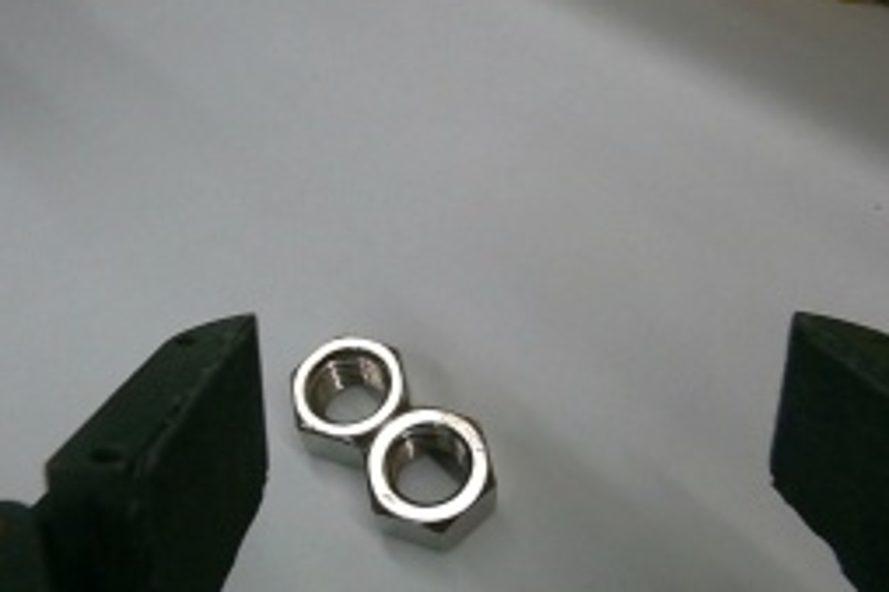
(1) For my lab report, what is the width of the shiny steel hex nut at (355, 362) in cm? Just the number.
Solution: 2
